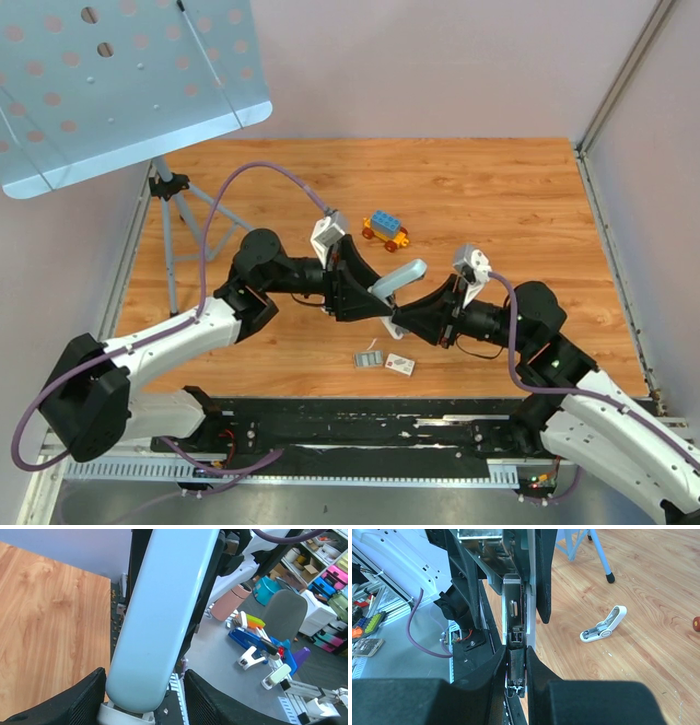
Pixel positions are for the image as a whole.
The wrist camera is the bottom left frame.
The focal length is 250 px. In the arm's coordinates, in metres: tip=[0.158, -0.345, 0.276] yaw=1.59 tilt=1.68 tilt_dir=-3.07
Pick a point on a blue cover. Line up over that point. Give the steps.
Blue cover: at (143, 676)
Where the gripper would land: (143, 671)
Gap right in the picture ≈ -0.012 m
Gap up in the picture ≈ -0.027 m
Picture right, in the arm's axes = (cos(yaw), sin(yaw)) = (cos(1.59), sin(1.59)) = (-0.019, 1.000)
Picture up, in the arm's axes = (-sin(yaw), cos(yaw)) = (-1.000, -0.019)
Move = gap right * picture right + gap up * picture up = -0.012 * (-0.019, 1.000) + (-0.027) * (-1.000, -0.019) = (0.027, -0.011) m
New position = tip + move = (0.158, -0.345) + (0.027, -0.011) = (0.185, -0.356) m
Length of the move = sqrt(0.027^2 + (-0.011)^2) = 0.029 m
Already lined up (within 0.02 m)? 0.029 >= 0.02, so no
